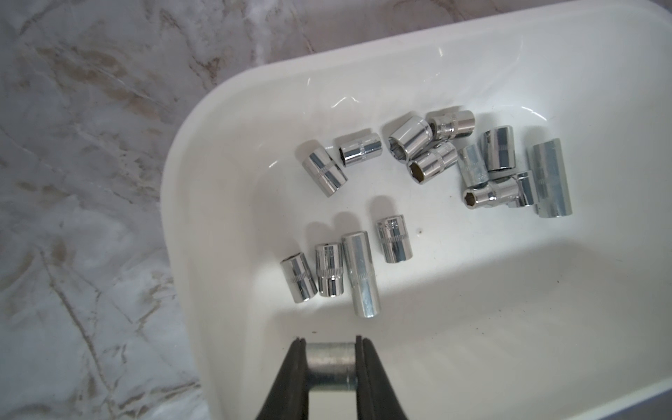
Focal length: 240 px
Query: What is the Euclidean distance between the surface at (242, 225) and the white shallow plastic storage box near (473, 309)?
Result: The white shallow plastic storage box near (473, 309) lies at a distance from the surface at (242, 225) of about 16.1 centimetres.
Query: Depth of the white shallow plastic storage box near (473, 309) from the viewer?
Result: In this image, the depth of the white shallow plastic storage box near (473, 309) is roughly 16.0 centimetres.
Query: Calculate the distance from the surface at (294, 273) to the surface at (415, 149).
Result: A string stretched from the surface at (294, 273) to the surface at (415, 149) would measure 10.2 centimetres.
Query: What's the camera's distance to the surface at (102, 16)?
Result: Measured from the camera, the surface at (102, 16) is 14.3 centimetres away.
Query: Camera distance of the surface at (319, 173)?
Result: The surface at (319, 173) sits 14.3 centimetres from the camera.
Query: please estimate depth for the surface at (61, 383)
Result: The depth at the surface at (61, 383) is 14.1 centimetres.
